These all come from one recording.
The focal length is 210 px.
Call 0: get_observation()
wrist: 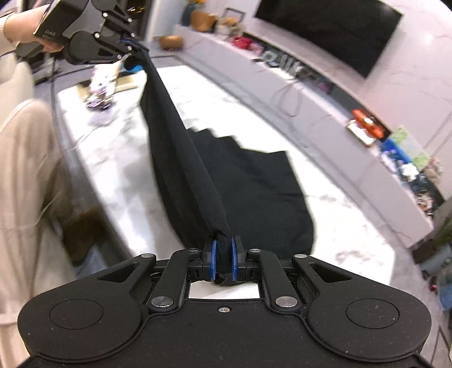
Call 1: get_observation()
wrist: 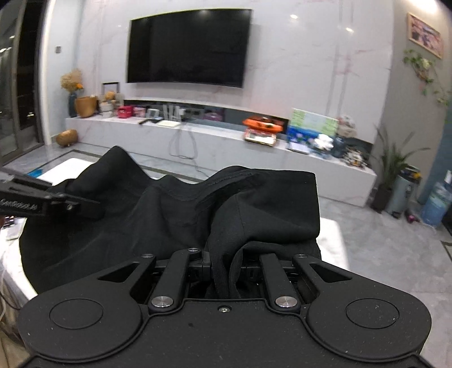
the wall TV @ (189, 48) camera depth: 140 cm
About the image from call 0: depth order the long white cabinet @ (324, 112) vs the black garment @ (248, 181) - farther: The long white cabinet
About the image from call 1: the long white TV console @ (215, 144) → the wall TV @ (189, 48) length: 84 cm
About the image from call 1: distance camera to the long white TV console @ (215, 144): 160 cm
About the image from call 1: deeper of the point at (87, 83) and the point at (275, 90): The point at (87, 83)
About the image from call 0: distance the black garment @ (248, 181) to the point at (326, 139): 123 cm
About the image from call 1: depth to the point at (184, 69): 151 cm
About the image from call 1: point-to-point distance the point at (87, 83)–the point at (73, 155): 94 cm
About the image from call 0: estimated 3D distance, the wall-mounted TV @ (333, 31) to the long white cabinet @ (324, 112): 69 cm
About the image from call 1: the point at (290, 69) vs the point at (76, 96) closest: The point at (290, 69)
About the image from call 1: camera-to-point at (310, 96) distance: 143 cm
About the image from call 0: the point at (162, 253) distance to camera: 35 cm
